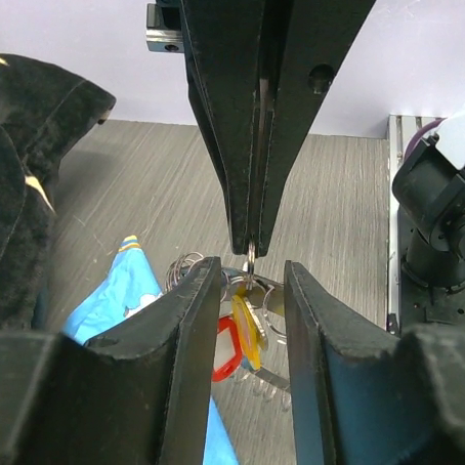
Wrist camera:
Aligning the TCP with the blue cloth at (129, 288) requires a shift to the left.
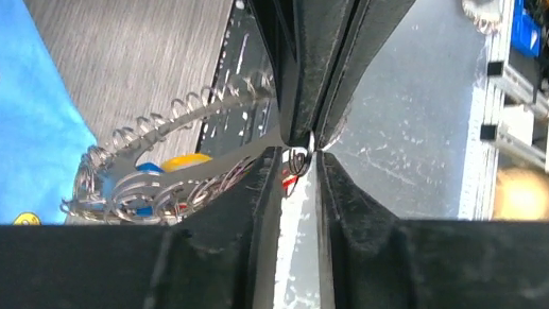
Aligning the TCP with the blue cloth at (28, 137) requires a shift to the left.
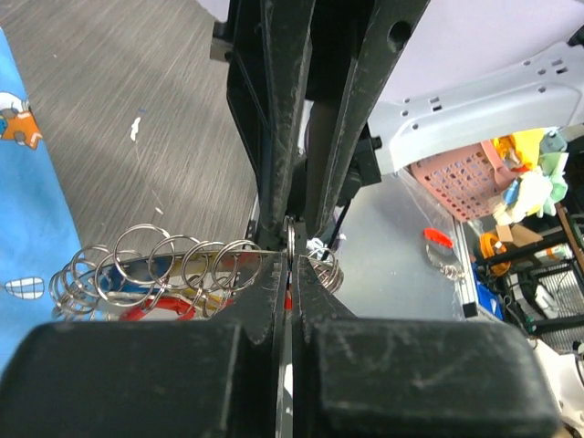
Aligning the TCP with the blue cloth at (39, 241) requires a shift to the left.
